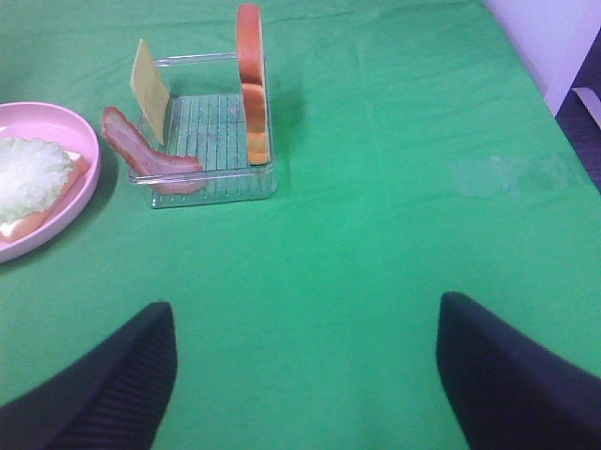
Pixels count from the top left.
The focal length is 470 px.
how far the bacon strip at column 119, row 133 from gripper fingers 0.350 m
